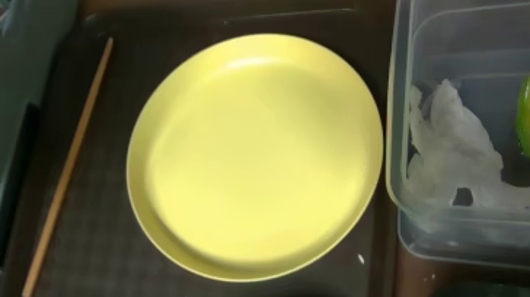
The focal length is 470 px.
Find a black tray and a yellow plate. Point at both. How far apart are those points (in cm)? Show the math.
Black tray: pixel (112, 290), depth ~ 36.5 cm
Yellow plate: pixel (255, 149), depth ~ 35.2 cm
Gap across the image ~ 15.2 cm
Depth gap = 36.5 - 35.2 = 1.3 cm
Total distance = sqrt(gap across the image**2 + depth gap**2) = sqrt(15.2**2 + 1.3**2) = 15.3 cm
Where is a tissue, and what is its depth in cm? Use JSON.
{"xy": [456, 162], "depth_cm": 28.1}
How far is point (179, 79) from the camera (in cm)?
37.7
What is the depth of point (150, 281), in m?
0.356
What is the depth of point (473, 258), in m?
0.280
